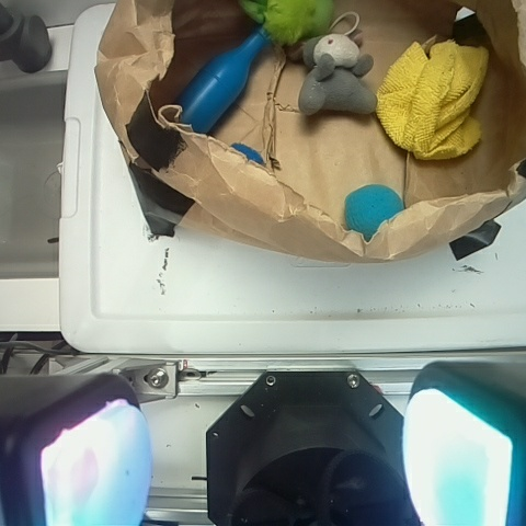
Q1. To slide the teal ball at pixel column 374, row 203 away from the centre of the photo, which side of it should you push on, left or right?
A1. left

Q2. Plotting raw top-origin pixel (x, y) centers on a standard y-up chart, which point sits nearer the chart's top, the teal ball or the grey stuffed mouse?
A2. the teal ball

